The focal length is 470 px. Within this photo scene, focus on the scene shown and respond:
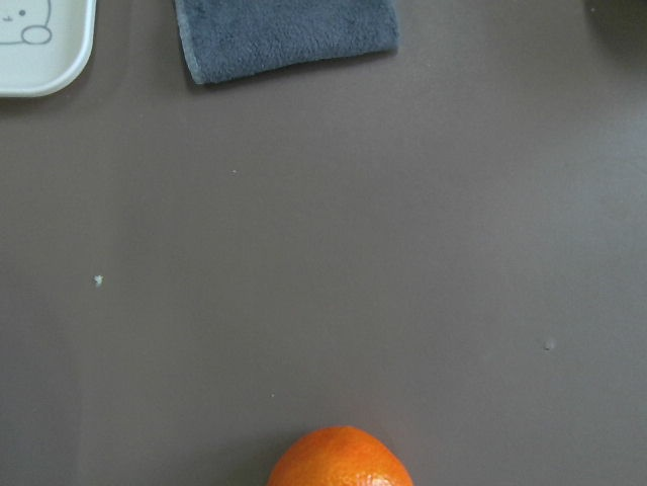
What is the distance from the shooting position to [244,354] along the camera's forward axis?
0.847 ft

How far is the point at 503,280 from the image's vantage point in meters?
0.259

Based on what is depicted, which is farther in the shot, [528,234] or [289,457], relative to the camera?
[528,234]

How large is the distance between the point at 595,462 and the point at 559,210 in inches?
5.39

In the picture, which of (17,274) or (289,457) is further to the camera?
(17,274)

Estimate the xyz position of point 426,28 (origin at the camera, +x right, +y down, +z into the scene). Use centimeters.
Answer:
(6.0, -12.5, 27.6)

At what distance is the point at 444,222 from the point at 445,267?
2.6 centimetres

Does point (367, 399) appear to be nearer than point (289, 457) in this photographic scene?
No

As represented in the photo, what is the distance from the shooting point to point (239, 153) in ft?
0.885

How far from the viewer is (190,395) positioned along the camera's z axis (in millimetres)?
256

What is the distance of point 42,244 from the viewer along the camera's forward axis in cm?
26.7

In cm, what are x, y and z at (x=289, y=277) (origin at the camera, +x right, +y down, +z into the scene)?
(-2.0, 2.0, 26.2)

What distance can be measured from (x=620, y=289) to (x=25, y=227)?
337 mm

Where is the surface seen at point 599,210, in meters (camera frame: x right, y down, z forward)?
(0.155, -0.018, 0.262)

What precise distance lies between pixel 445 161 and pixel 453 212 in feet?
0.097

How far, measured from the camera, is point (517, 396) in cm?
25.3

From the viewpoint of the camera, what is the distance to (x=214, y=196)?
0.877ft

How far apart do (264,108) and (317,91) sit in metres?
0.033

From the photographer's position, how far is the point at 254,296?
0.261 m

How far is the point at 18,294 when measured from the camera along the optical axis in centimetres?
26.4

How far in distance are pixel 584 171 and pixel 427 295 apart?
114 millimetres
